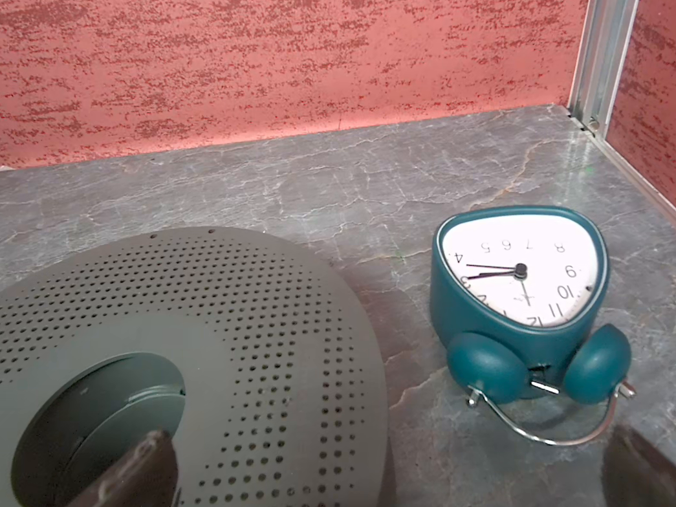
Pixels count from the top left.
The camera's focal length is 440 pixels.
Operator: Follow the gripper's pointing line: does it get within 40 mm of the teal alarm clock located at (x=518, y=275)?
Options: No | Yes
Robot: No
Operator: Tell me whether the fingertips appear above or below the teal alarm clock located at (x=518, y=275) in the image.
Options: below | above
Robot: below
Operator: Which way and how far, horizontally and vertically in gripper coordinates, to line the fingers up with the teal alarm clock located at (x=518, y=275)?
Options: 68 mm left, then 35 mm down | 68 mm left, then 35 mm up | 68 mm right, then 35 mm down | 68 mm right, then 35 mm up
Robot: 68 mm right, then 35 mm down
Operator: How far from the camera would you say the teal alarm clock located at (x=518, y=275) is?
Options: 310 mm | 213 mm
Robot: 213 mm
